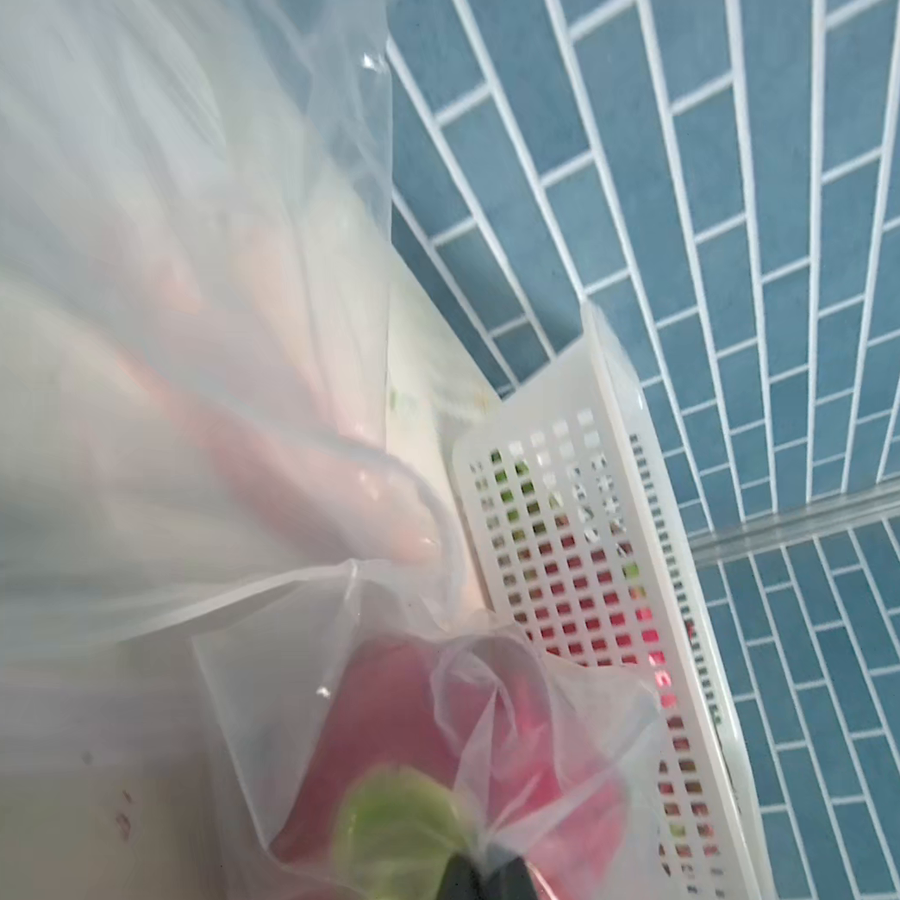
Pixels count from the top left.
- end effector tip to the white basket at (556, 471) distance: 8.6 in
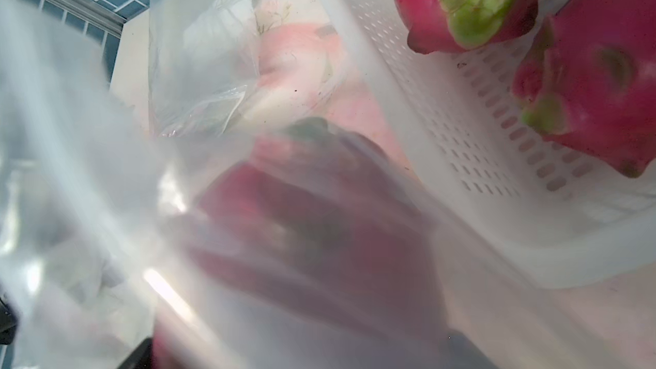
- end effector tip to the white basket at (645, 216) distance: 5.2 in
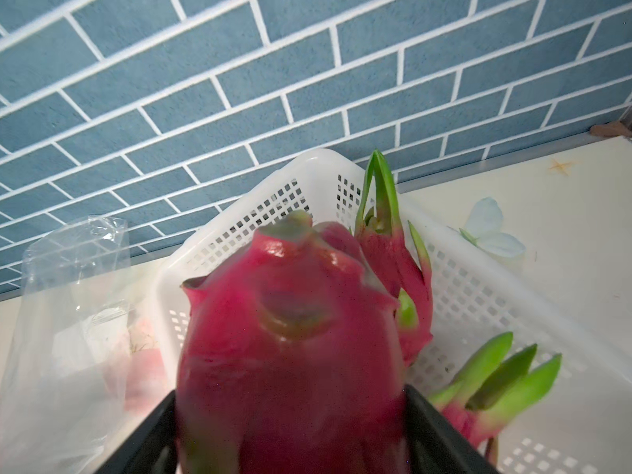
- end effector tip to the red dragon fruit at (492, 389) distance: 7.2 in
